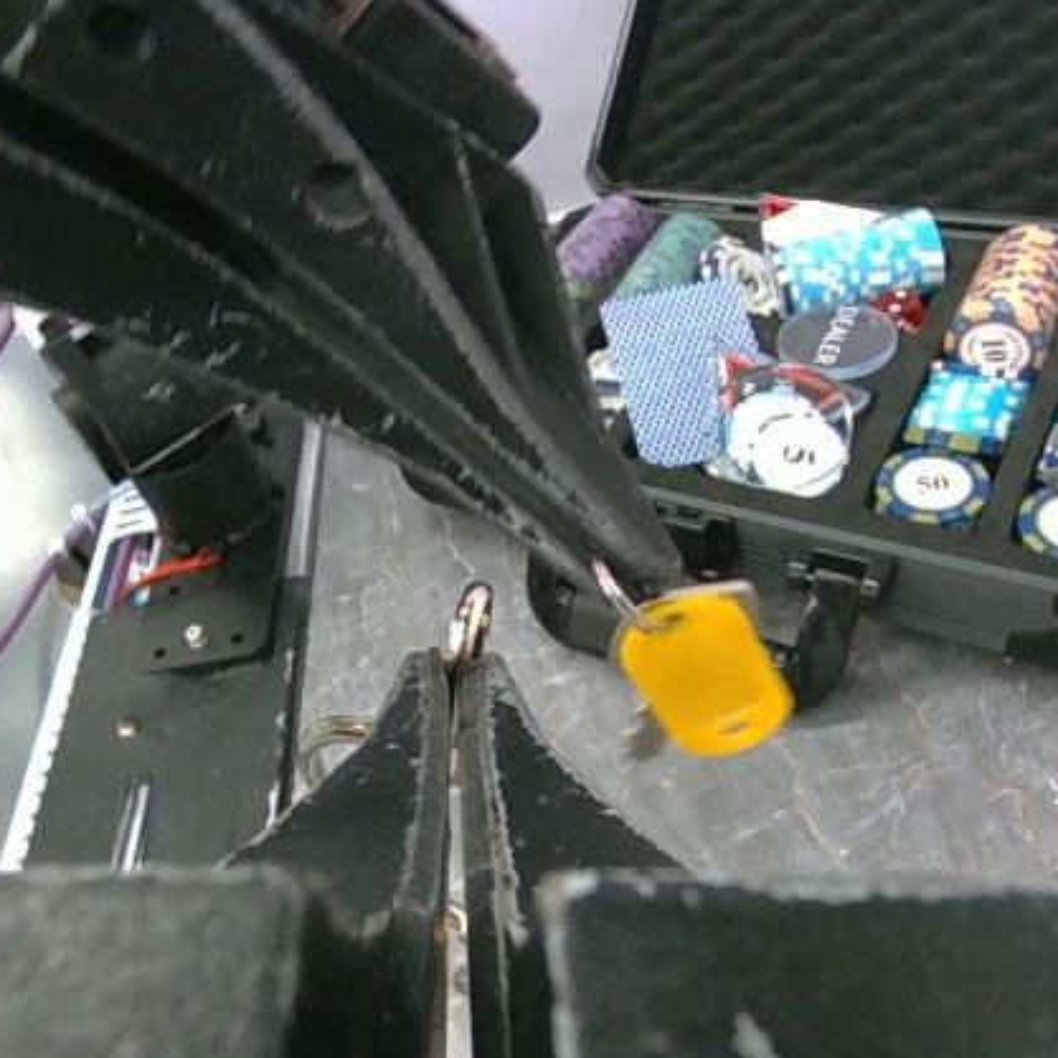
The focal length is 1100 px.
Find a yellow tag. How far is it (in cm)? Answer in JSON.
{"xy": [701, 671], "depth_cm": 17.1}
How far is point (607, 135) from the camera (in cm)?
61.0
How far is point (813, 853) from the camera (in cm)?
38.5
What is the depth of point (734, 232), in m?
0.555
